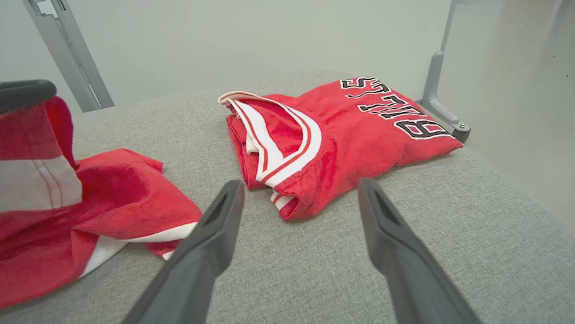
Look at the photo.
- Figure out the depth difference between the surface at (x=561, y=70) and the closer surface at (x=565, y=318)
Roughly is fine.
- 162 cm
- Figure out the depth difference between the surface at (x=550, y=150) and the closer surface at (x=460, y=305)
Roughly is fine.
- 116 cm
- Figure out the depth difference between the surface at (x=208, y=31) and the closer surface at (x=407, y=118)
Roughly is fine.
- 39 cm
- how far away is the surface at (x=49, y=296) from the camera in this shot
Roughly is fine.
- 18 cm
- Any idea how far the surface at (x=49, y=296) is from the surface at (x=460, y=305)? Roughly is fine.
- 24 cm
